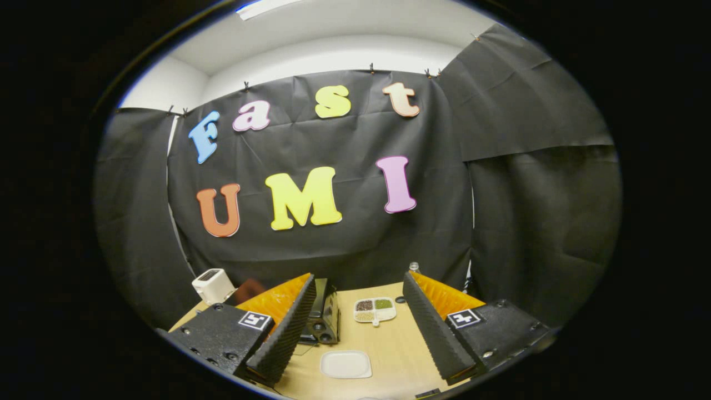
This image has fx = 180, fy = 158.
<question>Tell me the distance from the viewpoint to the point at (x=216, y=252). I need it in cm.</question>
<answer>71.4cm</answer>
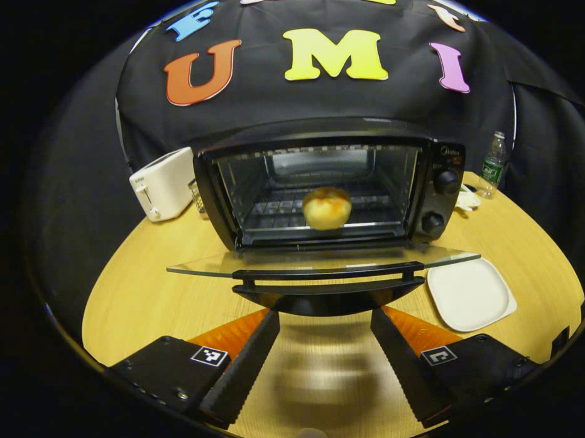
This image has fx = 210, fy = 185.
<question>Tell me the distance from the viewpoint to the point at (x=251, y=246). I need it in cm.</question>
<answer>28.7cm</answer>
